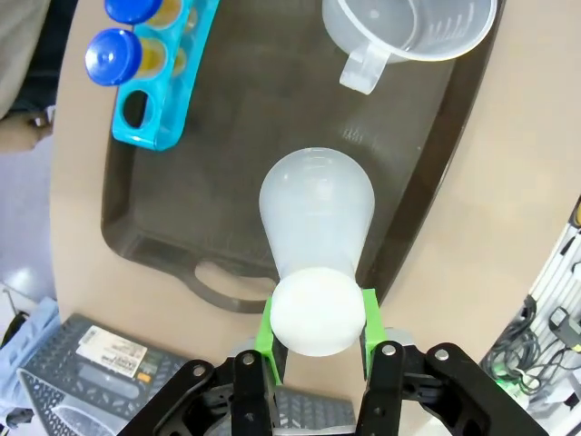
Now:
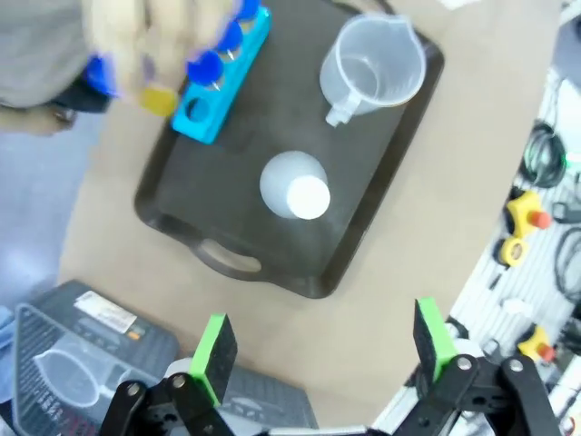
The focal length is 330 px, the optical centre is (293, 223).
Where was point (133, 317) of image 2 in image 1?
[143, 350]
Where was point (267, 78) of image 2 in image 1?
[242, 29]
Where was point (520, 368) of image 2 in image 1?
on the gripper
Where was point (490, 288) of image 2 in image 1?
[562, 252]
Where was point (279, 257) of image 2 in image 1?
hidden
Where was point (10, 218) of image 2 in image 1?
[38, 209]
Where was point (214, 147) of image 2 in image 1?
[187, 144]
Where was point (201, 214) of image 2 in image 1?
[190, 233]
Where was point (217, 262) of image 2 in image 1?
[219, 295]
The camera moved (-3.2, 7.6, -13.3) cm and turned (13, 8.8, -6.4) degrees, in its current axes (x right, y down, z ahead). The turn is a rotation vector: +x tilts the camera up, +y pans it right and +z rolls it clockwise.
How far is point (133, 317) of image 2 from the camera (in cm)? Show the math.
Match in image 1: (143, 350)
Lens distortion: too large to triangulate
Depth by eye ≈ 42.5 cm
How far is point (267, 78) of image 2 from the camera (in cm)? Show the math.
Match in image 1: (242, 29)
Lens distortion: too large to triangulate
Depth by eye ≈ 39.0 cm
